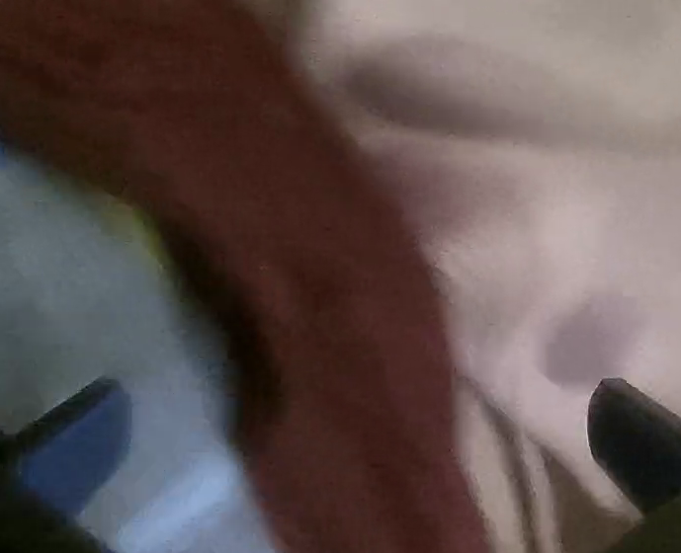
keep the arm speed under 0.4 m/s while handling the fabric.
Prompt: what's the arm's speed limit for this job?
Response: the arm should stay under 0.4 m/s.

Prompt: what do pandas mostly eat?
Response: bamboo

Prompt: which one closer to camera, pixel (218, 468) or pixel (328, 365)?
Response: pixel (218, 468)

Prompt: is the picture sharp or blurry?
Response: pretty blurry

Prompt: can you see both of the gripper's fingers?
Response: yes, both of them

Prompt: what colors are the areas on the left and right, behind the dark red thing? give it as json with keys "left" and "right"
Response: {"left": "bluish gray", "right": "pale pinkish white"}

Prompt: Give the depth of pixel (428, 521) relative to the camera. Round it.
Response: Maybe 25 cm.

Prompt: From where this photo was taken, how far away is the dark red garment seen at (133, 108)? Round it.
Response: It's roughly 19 cm from the lens.

